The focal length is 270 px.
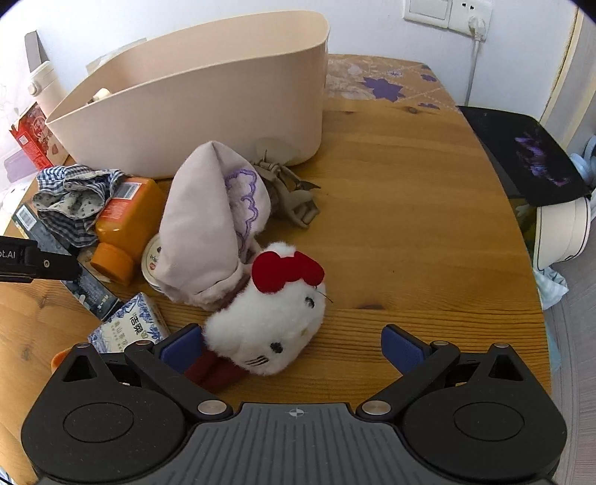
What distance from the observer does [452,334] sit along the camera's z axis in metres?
0.16

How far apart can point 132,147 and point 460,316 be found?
0.30 metres

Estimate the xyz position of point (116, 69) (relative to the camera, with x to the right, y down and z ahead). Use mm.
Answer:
(-250, -263, 254)

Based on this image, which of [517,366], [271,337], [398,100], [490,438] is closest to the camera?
[490,438]

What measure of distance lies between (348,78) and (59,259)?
0.41 meters

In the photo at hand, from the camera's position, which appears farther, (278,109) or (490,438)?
(278,109)

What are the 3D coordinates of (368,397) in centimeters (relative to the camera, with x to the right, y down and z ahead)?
(4.5, 8.4, 15.0)

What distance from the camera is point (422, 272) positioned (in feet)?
0.61

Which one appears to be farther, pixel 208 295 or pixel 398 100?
pixel 398 100

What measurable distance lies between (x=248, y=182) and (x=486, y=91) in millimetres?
551

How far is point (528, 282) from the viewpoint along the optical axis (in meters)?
0.17

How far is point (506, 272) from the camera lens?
180 mm

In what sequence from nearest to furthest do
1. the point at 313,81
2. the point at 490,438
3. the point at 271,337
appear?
1. the point at 490,438
2. the point at 271,337
3. the point at 313,81

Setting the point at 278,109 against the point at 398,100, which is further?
the point at 398,100

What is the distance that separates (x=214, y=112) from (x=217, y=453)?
20.0 cm

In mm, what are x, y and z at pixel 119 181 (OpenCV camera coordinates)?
(-144, -63, 186)

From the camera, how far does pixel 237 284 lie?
14.8cm

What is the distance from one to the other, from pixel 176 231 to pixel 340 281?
0.11m

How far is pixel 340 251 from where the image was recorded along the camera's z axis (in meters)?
0.20

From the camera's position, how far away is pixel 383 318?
17.4 cm

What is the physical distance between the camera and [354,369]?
159mm

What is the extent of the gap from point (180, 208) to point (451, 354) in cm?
14.3

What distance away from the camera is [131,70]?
27.2 cm
